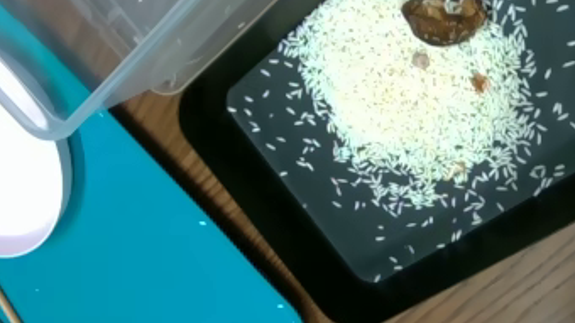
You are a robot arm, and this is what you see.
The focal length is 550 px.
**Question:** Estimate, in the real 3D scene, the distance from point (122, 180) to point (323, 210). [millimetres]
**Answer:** Around 162 millimetres.

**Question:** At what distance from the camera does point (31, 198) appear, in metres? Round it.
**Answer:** Around 0.48 metres.

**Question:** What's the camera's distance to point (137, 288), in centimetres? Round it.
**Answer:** Around 47 centimetres.

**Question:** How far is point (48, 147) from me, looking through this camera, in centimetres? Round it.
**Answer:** Around 45 centimetres.

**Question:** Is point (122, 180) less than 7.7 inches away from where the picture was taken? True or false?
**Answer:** False.

